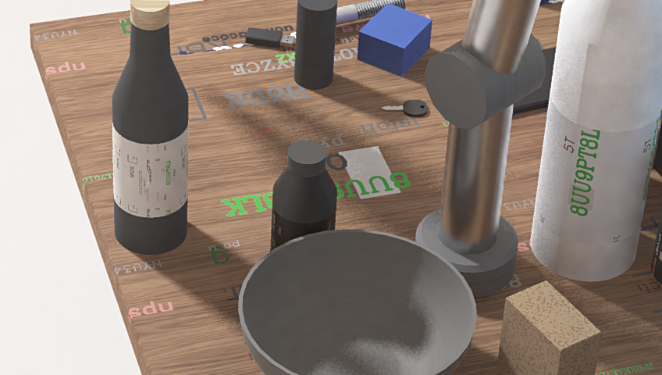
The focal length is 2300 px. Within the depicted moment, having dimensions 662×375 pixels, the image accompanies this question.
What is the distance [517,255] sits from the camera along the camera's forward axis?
6.200ft

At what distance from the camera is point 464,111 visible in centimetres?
173.4

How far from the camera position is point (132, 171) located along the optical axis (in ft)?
5.961

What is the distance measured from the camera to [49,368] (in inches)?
114.55

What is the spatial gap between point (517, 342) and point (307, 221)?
0.196m

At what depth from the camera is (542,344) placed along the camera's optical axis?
1.689 metres

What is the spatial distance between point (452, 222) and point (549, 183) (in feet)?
0.278

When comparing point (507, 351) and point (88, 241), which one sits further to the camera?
point (88, 241)

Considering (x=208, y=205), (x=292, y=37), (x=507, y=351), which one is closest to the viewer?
(x=507, y=351)

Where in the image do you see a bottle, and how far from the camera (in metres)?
(150, 138), 1.792 metres

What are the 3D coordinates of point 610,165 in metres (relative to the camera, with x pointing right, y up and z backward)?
(0.218, 0.017, -1.792)

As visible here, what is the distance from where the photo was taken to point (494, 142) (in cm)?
176.6

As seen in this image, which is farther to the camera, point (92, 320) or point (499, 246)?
point (92, 320)

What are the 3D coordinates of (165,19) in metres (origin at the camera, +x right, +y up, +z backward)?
(-0.126, 0.128, -1.746)

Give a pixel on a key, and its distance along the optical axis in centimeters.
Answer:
(410, 108), 203.1 centimeters

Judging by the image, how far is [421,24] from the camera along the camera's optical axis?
208.1cm

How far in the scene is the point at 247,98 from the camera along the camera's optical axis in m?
2.037

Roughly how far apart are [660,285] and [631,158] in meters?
0.132

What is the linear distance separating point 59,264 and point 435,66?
4.632ft
